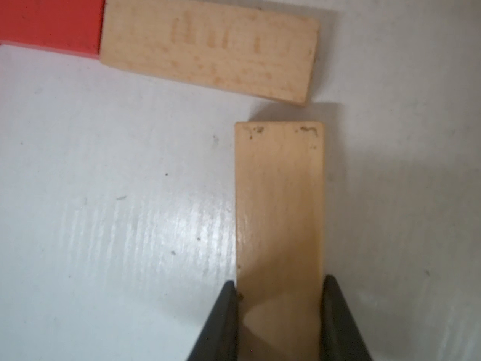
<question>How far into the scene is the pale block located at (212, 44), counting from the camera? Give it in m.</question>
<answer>0.08 m or so.</answer>
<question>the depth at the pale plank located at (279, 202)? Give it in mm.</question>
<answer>The camera is 81 mm from the pale plank located at (279, 202).</answer>
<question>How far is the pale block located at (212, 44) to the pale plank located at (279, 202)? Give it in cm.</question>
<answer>Just about 5 cm.</answer>
